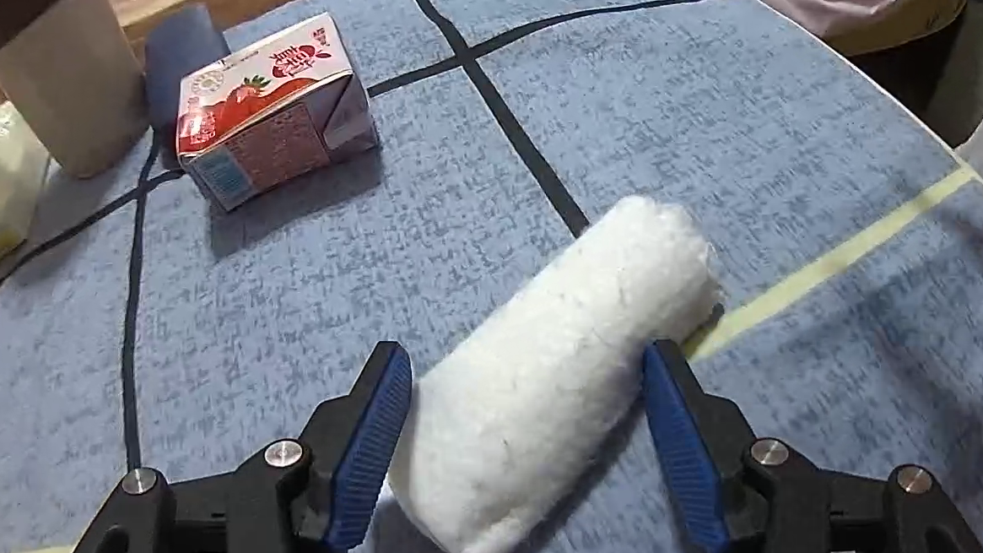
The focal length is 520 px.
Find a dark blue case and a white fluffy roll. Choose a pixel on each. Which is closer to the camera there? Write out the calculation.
Dark blue case: at (178, 56), depth: about 22.2 cm
White fluffy roll: at (561, 377), depth: about 10.5 cm
Comparison: 10.5 < 22.2
Closer: white fluffy roll
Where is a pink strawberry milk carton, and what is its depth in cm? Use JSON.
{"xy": [275, 116], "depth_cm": 15.9}
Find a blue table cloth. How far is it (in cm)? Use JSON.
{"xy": [620, 132], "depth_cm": 18.2}
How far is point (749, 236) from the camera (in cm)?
14.9
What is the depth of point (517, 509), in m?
0.099
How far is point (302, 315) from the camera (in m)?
0.146
